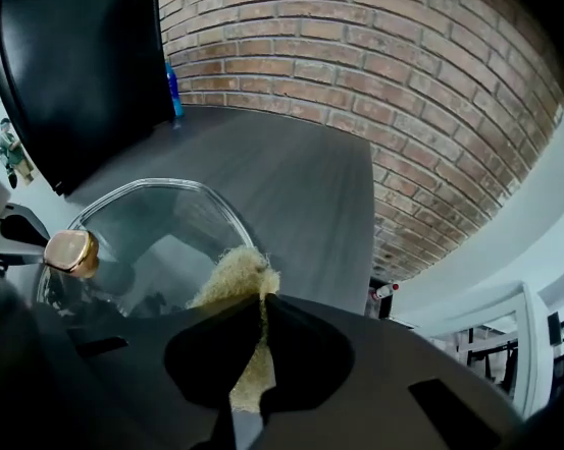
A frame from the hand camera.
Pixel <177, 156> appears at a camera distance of 23.6 cm.
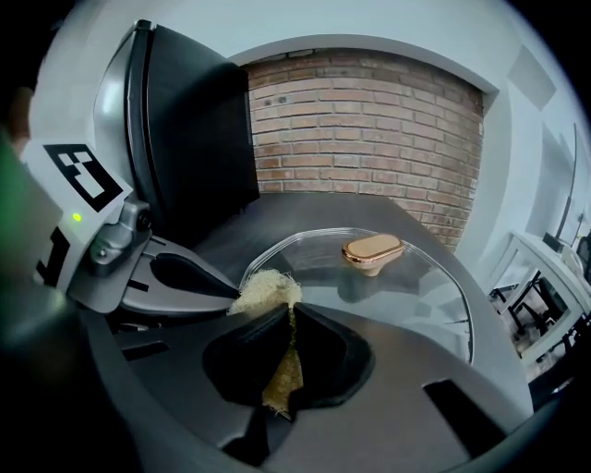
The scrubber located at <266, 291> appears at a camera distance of 12.1 cm.
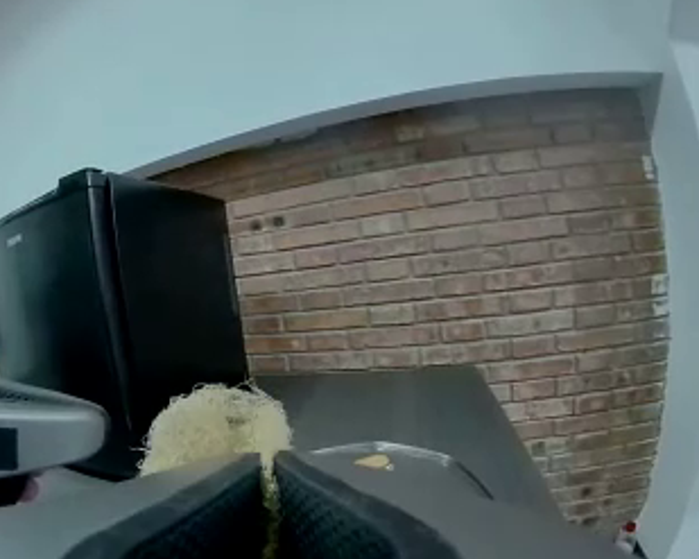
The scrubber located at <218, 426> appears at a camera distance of 11.7 cm.
